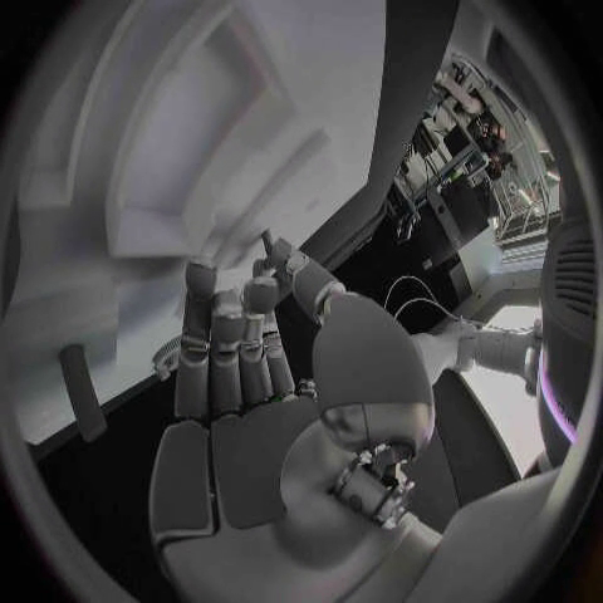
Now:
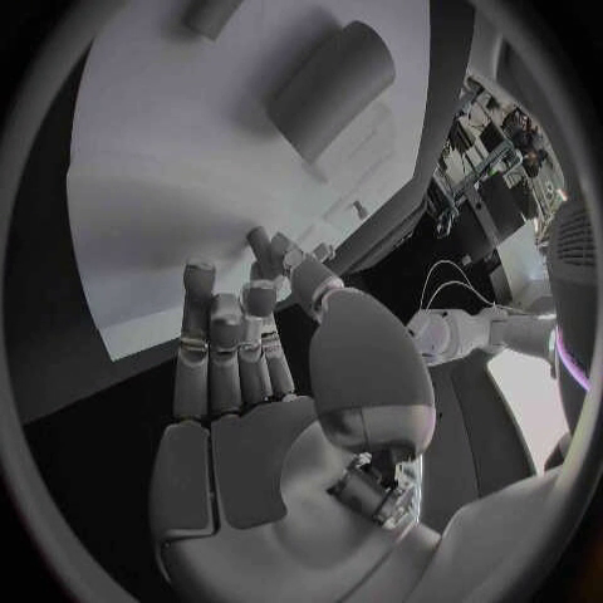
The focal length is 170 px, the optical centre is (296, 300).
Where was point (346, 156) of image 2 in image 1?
[188, 167]
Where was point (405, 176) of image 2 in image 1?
[355, 181]
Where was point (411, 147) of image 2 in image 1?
[361, 136]
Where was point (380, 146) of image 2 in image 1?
[285, 129]
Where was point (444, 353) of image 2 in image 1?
hidden
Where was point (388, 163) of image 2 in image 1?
[316, 163]
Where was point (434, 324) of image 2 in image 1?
hidden
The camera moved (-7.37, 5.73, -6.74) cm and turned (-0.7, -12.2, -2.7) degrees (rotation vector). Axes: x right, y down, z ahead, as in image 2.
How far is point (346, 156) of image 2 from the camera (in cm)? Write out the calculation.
Same point in image 1: (188, 167)
Lens distortion: too large to triangulate
Depth by eye ≈ 12.7 cm
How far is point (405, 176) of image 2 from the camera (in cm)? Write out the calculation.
Same point in image 1: (355, 181)
Lens distortion: too large to triangulate
Depth by eye ≈ 23.4 cm
